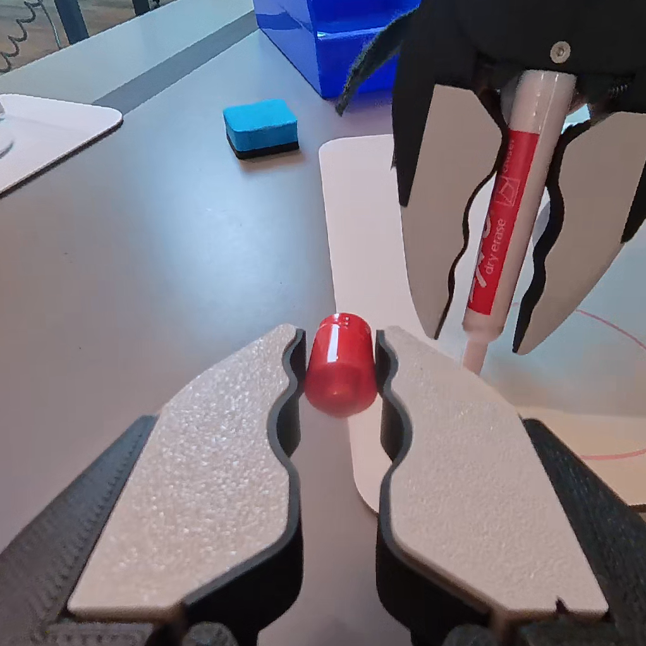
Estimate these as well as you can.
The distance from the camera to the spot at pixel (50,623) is 0.060 m.
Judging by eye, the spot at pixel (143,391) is 0.230 m from the camera.
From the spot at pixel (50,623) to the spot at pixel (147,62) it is 0.628 m.
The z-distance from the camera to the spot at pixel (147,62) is 0.583 m.
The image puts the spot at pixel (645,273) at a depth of 0.270 m.
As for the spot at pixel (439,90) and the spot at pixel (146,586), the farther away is the spot at pixel (439,90).
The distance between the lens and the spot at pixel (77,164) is 0.407 m.
